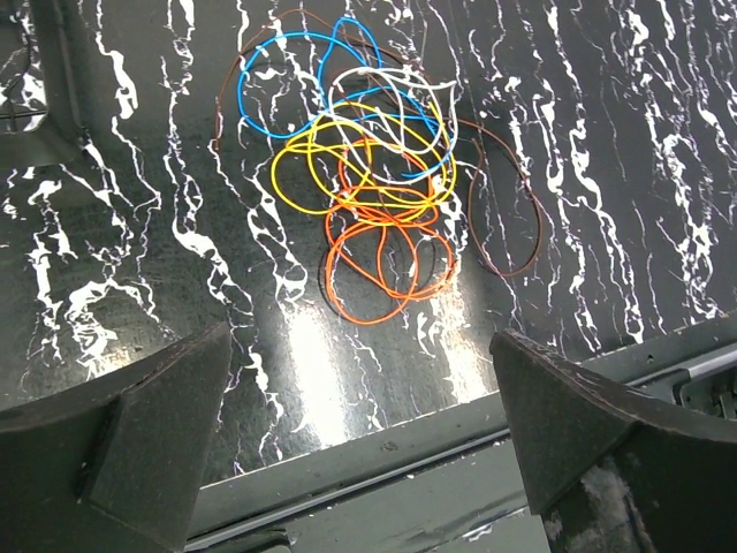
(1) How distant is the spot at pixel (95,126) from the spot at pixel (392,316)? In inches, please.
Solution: Best guess: 10.4 inches.
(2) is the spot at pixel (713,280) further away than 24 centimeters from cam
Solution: Yes
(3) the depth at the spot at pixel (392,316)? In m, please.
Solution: About 0.378 meters.
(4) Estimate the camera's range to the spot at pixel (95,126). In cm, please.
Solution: Estimated at 32.0 centimeters.
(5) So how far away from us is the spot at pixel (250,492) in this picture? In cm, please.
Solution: The depth is 33.1 centimeters.
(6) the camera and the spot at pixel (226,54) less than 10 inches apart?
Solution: No
